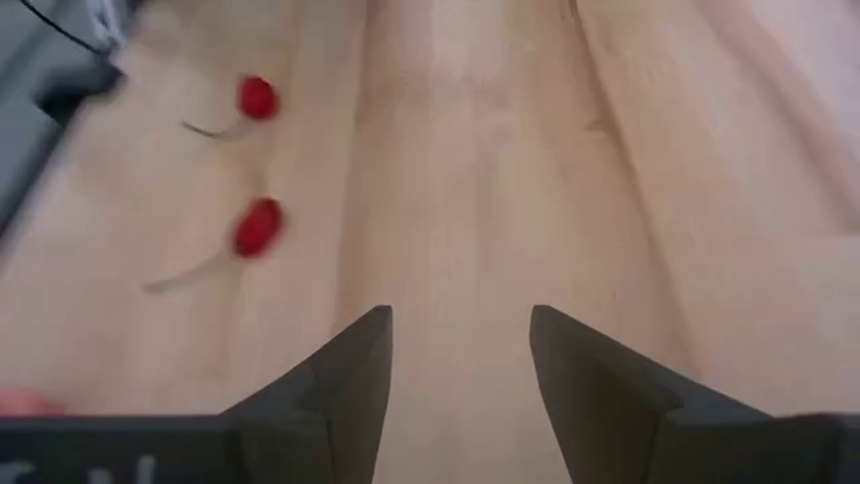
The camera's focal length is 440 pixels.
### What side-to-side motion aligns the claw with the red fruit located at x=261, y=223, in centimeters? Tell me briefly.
8.9 cm left to line up with the red fruit located at x=261, y=223.

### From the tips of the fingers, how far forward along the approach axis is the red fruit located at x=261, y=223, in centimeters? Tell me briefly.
Approx. 10.1 cm.

